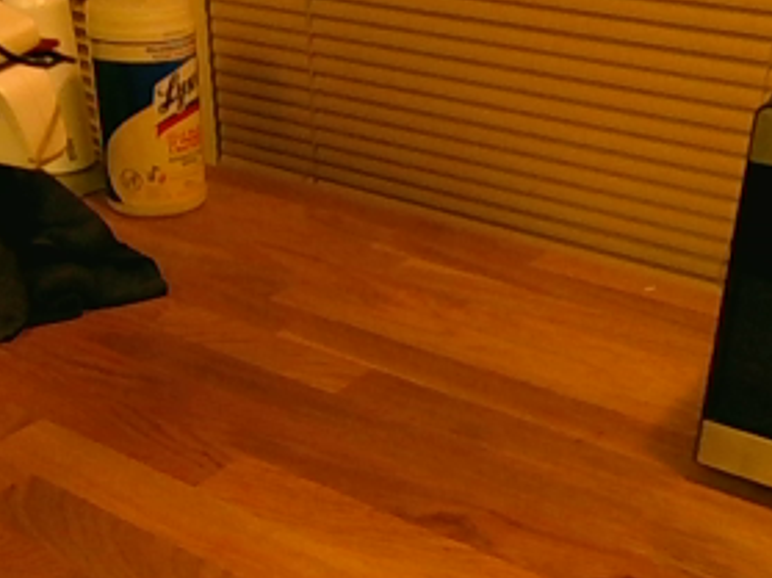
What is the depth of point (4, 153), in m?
0.832
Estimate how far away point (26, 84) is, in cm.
79.7
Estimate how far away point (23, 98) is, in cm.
79.6
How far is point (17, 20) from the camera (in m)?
0.799
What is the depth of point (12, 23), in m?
0.795
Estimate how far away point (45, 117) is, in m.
0.813
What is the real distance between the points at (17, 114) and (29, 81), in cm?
2.7
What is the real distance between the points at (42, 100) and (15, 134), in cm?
3.2
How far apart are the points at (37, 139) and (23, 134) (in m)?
0.011
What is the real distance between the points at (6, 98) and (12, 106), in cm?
0.7
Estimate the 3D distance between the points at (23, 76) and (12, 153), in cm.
6.0
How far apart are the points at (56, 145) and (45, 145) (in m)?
0.011
